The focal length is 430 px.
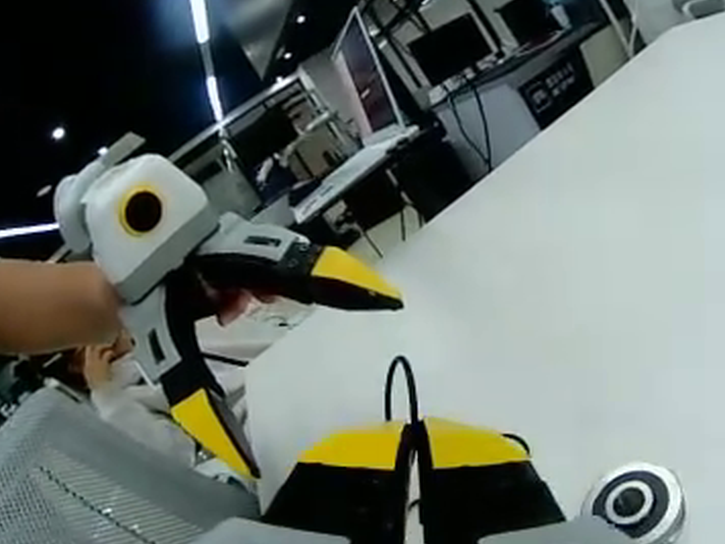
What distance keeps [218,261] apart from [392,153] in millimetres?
517

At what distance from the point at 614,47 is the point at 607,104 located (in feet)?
6.353

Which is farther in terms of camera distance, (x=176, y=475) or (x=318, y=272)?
(x=176, y=475)

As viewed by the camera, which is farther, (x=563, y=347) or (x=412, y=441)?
(x=563, y=347)

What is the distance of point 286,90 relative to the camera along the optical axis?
4913 mm

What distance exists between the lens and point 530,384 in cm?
24.2

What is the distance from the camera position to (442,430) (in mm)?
103

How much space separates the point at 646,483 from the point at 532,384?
0.117 metres

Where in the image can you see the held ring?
(400, 400)

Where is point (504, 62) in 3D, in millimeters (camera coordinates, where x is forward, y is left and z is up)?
(2306, -856, 1269)

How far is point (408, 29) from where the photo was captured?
14.259 feet

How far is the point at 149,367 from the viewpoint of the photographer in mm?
201

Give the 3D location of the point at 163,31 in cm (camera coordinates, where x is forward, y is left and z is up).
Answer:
(304.5, 178.9, 200.9)

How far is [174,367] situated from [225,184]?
4.519 meters

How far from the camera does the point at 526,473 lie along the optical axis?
0.252ft

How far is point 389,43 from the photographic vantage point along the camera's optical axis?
177.23 inches

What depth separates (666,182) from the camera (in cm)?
30.3

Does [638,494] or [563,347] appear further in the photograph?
[563,347]
